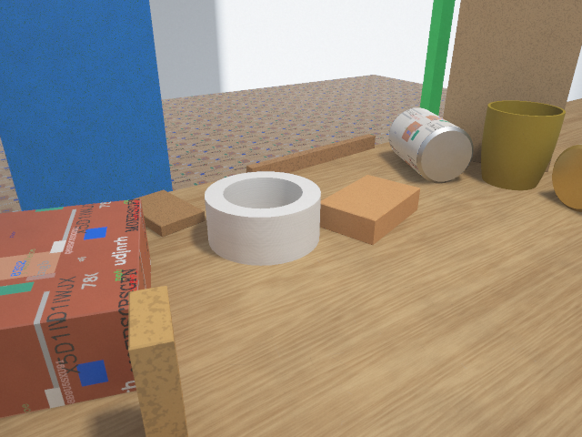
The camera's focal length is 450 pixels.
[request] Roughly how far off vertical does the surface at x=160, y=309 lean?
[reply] 90°
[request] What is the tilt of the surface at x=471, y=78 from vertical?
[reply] 0°
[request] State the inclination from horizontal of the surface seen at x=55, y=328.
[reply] 90°
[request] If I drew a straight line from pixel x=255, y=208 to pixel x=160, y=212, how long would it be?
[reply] 9.9 centimeters
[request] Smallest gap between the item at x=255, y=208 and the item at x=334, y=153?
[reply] 8.7 centimeters
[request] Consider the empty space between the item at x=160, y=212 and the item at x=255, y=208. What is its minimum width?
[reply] 1.7 centimeters
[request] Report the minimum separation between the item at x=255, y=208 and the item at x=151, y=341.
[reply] 15.9 centimeters
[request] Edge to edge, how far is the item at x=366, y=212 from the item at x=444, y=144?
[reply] 6.8 centimeters
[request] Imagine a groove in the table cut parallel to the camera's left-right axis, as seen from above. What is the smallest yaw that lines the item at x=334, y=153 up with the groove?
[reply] 39°
